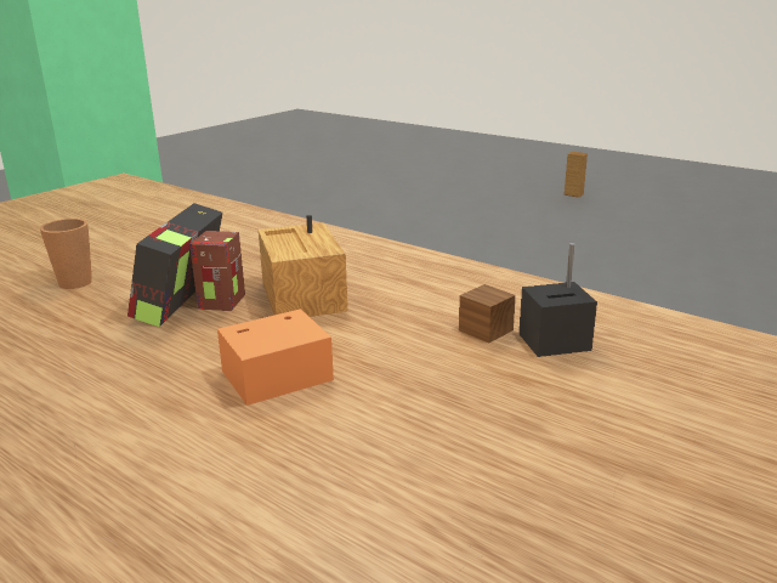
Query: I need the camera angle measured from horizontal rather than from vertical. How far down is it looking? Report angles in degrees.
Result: 24 deg
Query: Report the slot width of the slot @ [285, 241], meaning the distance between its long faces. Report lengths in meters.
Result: 0.039 m
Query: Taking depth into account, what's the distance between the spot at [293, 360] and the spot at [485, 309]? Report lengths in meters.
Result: 0.225 m
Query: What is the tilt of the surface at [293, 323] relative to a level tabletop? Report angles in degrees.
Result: 2 deg
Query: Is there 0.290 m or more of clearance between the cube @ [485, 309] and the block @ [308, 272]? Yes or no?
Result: no
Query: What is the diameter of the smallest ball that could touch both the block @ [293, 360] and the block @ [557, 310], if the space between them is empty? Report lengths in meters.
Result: 0.221 m
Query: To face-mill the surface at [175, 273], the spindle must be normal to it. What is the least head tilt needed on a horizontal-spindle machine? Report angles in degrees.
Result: 16 deg
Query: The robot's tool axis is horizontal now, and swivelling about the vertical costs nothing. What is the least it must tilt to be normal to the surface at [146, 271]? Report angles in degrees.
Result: 0 deg
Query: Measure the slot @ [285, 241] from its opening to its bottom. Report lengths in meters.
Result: 0.006 m
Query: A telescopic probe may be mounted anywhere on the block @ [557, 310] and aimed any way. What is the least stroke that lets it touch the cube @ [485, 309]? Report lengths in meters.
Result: 0.010 m
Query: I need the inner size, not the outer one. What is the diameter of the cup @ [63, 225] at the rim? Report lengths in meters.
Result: 0.051 m
